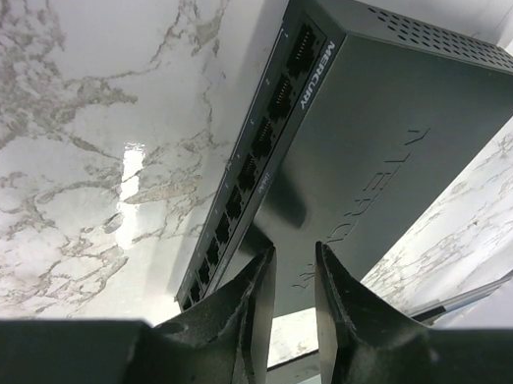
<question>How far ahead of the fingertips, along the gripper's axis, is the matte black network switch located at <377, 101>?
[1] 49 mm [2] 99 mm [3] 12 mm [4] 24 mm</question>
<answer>3</answer>
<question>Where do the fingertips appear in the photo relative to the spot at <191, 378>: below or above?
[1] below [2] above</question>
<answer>2</answer>
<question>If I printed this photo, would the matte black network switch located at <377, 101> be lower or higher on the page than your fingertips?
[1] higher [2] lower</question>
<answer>1</answer>
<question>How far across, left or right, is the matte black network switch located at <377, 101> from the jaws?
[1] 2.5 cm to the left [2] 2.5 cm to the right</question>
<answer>2</answer>
